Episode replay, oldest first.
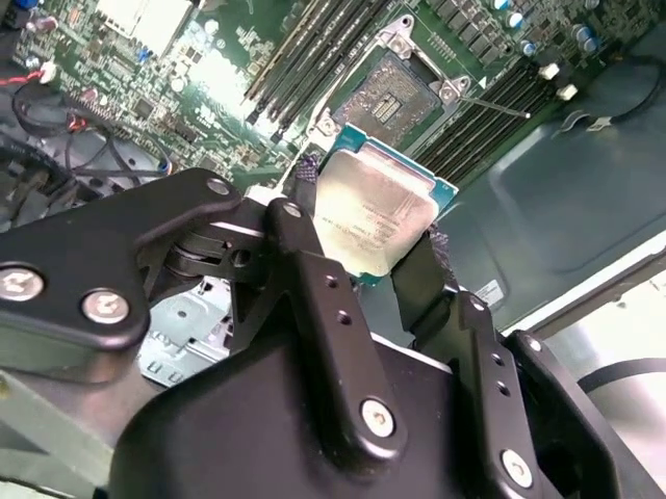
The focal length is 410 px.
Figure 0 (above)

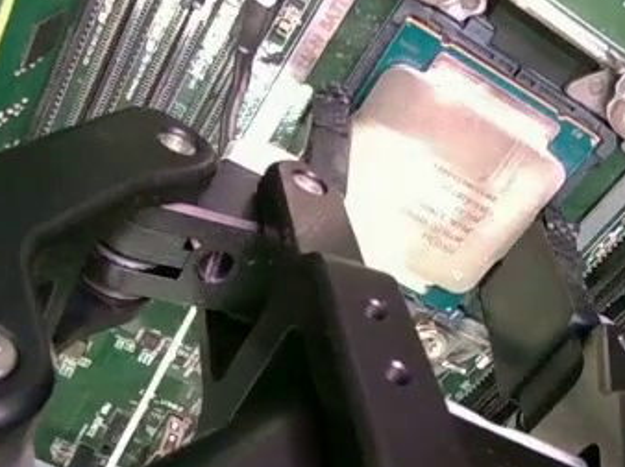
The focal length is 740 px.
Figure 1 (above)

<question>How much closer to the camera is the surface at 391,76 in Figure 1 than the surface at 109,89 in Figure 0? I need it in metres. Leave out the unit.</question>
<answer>0.151</answer>
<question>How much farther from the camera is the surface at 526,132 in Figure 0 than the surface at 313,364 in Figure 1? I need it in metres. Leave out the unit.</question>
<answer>0.214</answer>
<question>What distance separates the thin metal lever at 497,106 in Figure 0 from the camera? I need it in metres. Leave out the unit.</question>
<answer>0.285</answer>
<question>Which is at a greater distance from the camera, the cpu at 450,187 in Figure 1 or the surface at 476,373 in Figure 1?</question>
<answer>surface at 476,373 in Figure 1</answer>
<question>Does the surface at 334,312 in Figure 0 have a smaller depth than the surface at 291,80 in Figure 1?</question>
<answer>yes</answer>
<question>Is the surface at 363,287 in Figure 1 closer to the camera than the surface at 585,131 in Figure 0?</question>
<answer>yes</answer>
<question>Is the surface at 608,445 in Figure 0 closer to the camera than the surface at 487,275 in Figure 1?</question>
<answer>yes</answer>
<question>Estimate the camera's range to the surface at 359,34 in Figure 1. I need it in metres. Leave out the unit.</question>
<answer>0.140</answer>
